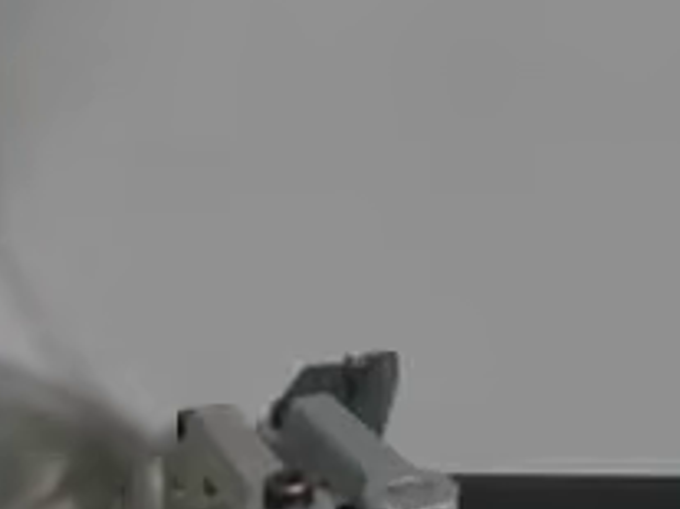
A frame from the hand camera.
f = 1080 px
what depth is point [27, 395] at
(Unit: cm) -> 45.8 centimetres
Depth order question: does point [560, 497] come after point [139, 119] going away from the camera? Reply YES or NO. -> NO
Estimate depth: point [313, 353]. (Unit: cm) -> 67.5 centimetres
